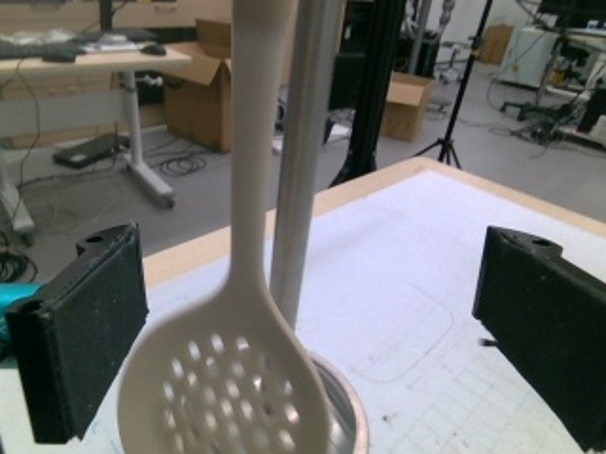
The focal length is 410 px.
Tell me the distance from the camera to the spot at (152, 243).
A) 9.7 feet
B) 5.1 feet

B

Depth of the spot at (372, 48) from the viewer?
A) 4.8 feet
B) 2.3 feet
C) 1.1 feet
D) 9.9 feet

A

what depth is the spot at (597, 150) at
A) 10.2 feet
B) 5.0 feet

A

